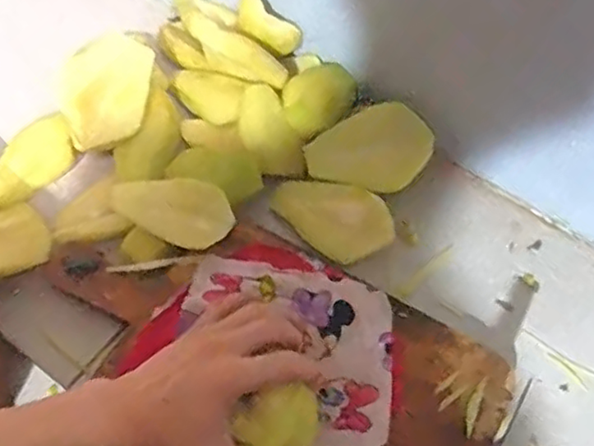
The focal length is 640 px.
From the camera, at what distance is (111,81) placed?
22.79 inches

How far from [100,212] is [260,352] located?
0.23 metres

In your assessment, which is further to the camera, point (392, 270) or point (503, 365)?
point (392, 270)

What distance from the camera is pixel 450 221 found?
0.60 meters

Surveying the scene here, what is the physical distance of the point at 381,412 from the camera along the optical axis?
49.4 cm

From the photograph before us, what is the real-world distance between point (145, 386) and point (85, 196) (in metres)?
0.24

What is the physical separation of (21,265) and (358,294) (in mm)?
298

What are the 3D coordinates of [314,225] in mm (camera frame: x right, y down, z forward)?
(15, 3, 577)

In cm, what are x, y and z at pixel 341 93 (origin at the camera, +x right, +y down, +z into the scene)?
(4.2, -12.2, 60.8)

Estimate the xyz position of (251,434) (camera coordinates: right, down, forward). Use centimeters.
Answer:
(-3.1, 14.7, 44.8)

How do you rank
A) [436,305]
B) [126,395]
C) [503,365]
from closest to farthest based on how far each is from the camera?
1. [126,395]
2. [503,365]
3. [436,305]

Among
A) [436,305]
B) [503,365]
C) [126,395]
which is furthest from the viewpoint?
[436,305]

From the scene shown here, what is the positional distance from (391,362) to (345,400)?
0.154 ft

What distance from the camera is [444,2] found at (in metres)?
0.59

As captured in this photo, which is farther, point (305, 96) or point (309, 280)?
point (305, 96)

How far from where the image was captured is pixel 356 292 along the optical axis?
1.747ft

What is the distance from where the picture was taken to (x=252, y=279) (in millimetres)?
539

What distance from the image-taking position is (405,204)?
0.60 meters

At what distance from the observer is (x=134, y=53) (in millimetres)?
594

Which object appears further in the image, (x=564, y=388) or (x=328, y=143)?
(x=328, y=143)

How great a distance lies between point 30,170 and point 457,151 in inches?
16.22

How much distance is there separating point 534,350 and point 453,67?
0.27 metres

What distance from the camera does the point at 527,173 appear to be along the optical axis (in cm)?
60.5
